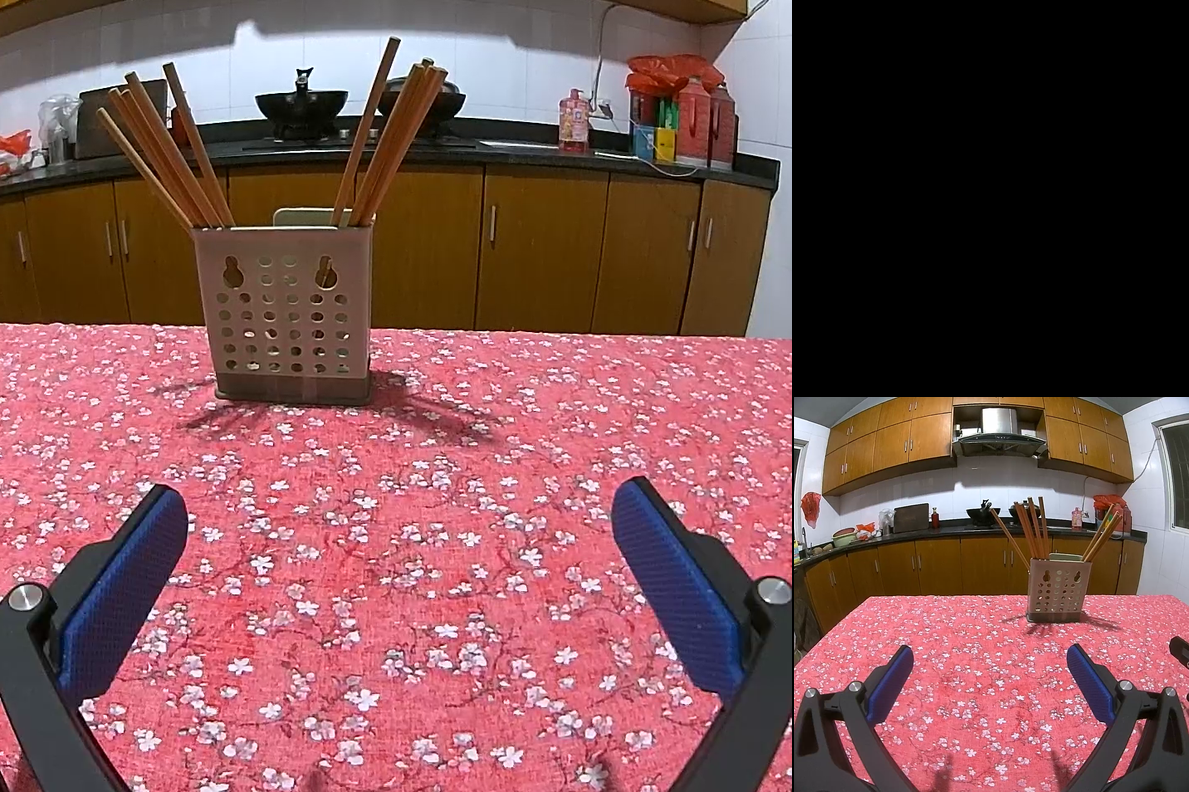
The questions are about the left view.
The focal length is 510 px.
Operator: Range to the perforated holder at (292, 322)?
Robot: 14.8 inches, roughly.
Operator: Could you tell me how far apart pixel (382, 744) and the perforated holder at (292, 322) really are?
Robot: Best guess: 11.4 inches.
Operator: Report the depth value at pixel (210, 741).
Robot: 6.6 inches from the camera.
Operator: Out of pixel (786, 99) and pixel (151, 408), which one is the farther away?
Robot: Looks like pixel (786, 99).
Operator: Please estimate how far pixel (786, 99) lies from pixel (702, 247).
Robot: 28.0 inches or so.
